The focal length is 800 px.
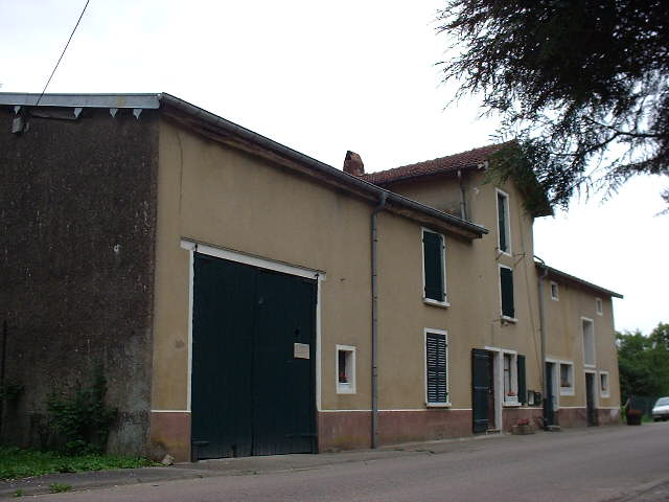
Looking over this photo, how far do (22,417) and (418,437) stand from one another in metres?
9.17

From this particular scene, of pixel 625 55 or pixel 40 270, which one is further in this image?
pixel 40 270

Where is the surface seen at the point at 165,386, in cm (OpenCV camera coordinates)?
(-259, 208, 1223)

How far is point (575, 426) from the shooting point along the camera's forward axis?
28.7 meters

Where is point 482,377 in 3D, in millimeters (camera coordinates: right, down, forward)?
(4061, 3458, 21906)

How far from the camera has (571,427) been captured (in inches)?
1112

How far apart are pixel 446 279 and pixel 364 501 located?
12921 millimetres

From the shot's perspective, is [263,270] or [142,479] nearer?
[142,479]

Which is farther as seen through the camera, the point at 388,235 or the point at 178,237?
the point at 388,235

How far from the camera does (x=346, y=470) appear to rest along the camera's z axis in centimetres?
1204

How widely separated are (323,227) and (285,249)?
1434 mm

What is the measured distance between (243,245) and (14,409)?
15.6 ft

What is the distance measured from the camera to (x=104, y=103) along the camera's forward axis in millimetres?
13211

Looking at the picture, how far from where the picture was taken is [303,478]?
1068 cm

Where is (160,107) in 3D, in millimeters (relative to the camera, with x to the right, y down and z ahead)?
(-2769, -2287, 12695)

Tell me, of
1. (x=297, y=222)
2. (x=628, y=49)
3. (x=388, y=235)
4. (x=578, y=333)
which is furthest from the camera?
(x=578, y=333)

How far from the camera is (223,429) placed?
524 inches

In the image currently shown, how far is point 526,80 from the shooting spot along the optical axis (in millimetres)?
7285

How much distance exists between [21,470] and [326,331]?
7.10m

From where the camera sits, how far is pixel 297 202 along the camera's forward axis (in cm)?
1573

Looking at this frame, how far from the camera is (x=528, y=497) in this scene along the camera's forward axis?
29.1 ft

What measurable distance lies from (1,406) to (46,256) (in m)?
2.66

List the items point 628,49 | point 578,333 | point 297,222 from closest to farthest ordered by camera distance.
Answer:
point 628,49 → point 297,222 → point 578,333
